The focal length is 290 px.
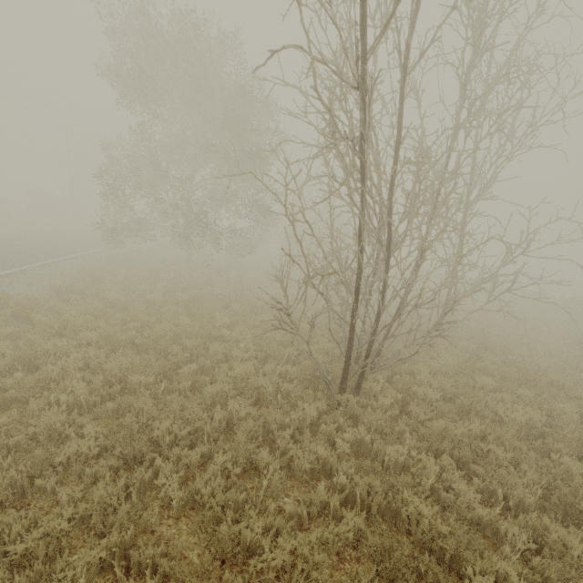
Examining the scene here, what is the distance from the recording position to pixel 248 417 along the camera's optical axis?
18.2 ft

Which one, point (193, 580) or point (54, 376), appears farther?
point (54, 376)

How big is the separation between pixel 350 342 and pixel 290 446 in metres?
2.23

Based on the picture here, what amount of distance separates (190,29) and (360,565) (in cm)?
2092

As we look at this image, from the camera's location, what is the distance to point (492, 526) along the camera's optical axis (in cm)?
425

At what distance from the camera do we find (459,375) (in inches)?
327

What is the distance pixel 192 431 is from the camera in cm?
490

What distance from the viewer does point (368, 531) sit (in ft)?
12.2

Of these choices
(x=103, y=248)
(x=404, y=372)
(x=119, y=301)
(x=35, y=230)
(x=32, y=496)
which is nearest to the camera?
(x=32, y=496)

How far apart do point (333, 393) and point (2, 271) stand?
14460mm

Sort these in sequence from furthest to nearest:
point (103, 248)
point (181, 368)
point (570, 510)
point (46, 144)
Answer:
1. point (46, 144)
2. point (103, 248)
3. point (181, 368)
4. point (570, 510)

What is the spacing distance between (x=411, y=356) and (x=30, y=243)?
22554mm

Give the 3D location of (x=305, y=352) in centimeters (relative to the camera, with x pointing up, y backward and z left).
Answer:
(-189, -911, -44)

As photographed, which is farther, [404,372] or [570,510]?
[404,372]

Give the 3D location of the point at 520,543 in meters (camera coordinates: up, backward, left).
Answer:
(-3.15, -3.65, -2.87)

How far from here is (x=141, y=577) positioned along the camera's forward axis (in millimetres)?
3215

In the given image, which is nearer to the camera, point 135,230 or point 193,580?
point 193,580

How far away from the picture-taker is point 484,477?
4965 mm

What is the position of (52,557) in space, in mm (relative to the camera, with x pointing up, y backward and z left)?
(-2960, -3238, 2656)

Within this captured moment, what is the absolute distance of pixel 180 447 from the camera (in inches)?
186

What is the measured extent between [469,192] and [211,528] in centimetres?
1275

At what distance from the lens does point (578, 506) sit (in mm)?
4477
